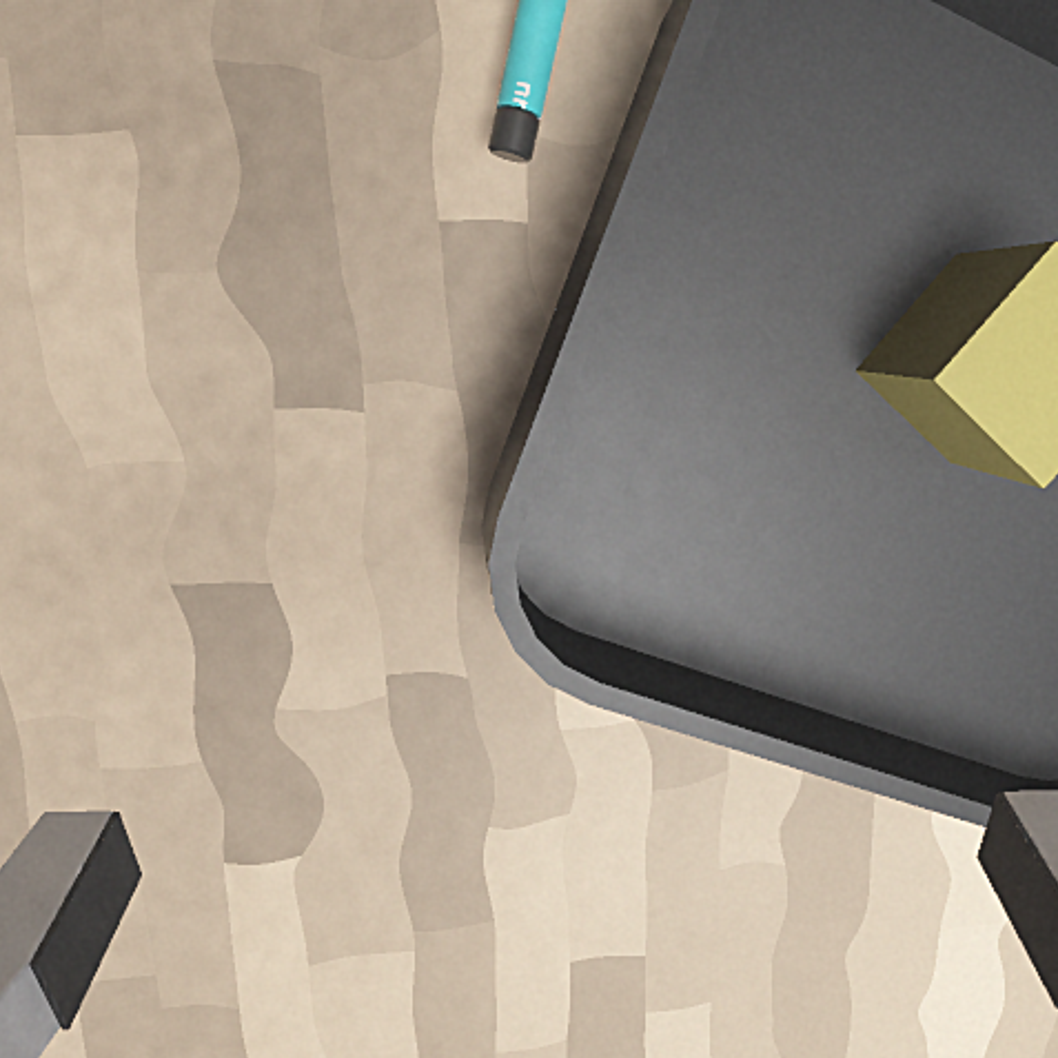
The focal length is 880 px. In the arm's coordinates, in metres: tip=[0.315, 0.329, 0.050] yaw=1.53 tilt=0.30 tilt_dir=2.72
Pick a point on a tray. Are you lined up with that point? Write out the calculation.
Tray: pixel (817, 504)
Where the gripper would land: (494, 544)
Offset right in the image ≈ 0.105 m
Offset up in the image ≈ -0.003 m
Image right, in the arm's axes = (cos(yaw), sin(yaw)) = (cos(1.53), sin(1.53)) = (0.041, 0.999)
Image up, in the arm's axes = (-sin(yaw), cos(yaw)) = (-0.999, 0.041)
Move = offset right * image right + offset up * image up = 0.105 * (0.041, 0.999) + (-0.003) * (-0.999, 0.041) = (0.007, 0.105) m
New position = tip + move = (0.315, 0.329) + (0.007, 0.105) = (0.322, 0.434) m
Distance to move = sqrt(0.007^2 + 0.105^2) = 0.105 m
Lined up (within 0.02 m)? 0.105 >= 0.02, so no
